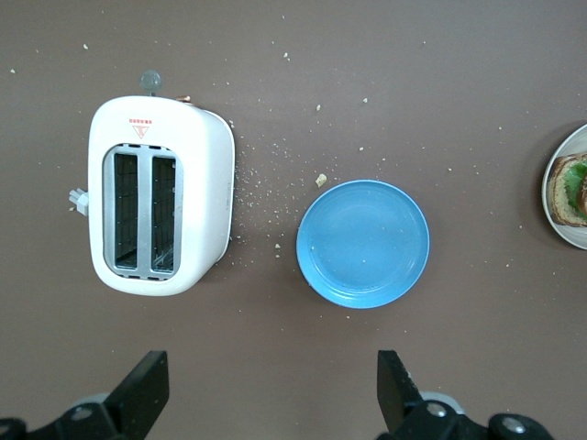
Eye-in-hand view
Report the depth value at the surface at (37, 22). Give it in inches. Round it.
20
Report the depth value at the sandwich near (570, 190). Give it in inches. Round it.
20
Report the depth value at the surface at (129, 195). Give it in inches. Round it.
16
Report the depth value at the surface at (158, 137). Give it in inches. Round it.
15
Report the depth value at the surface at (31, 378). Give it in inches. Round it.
24
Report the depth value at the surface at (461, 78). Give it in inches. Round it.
20
